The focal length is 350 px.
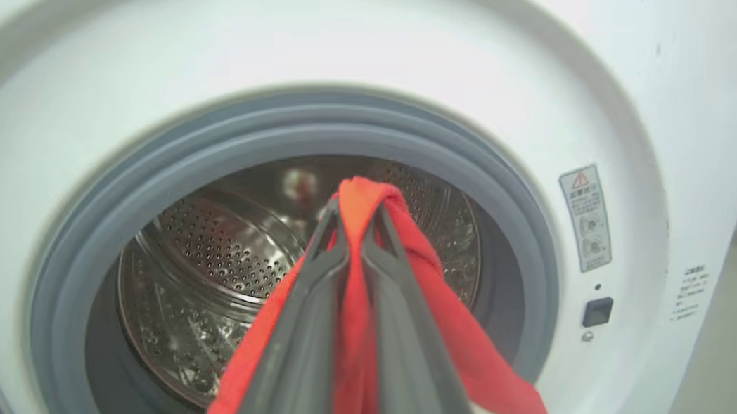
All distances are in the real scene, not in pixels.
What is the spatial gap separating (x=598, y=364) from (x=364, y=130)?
0.282 metres

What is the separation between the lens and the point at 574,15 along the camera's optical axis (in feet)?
0.550

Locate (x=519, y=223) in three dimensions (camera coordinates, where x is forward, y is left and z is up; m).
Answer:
(0.224, -0.096, -0.011)

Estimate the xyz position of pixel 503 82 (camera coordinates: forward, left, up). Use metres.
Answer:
(0.189, -0.074, 0.069)

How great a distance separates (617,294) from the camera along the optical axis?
272 millimetres

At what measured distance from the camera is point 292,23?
15.7 centimetres

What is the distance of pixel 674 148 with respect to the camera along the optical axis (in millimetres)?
210

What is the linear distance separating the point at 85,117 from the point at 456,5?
18.5cm

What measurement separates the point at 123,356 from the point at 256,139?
0.224 m

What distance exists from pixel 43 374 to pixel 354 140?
0.225 metres

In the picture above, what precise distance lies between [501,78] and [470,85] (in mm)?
18

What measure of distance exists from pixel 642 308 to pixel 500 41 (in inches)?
9.26

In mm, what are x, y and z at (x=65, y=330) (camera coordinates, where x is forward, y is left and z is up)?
(188, 168, -69)

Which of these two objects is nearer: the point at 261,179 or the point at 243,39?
the point at 243,39

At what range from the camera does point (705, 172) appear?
0.223 metres

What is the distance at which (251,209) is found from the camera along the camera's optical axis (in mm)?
589

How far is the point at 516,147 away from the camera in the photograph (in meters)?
0.207

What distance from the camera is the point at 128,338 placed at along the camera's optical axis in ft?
0.937

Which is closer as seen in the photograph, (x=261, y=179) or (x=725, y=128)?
(x=725, y=128)

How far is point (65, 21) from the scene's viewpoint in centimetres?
13.5

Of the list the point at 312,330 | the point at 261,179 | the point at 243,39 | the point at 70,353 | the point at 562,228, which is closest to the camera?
the point at 312,330

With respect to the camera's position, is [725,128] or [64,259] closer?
[64,259]

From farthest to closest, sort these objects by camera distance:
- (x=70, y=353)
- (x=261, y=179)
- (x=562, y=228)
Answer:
1. (x=261, y=179)
2. (x=562, y=228)
3. (x=70, y=353)
